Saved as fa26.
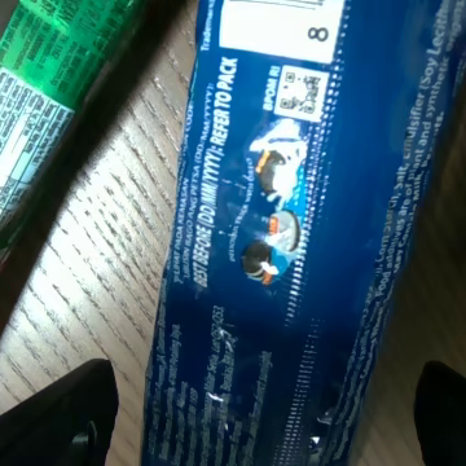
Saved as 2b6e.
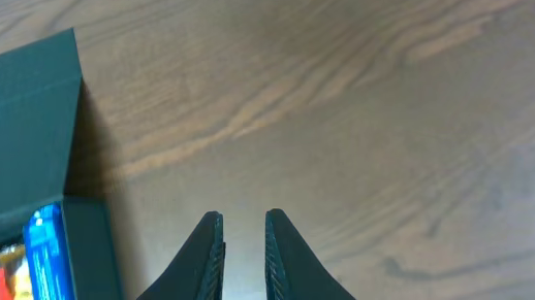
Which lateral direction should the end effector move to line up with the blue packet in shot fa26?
right
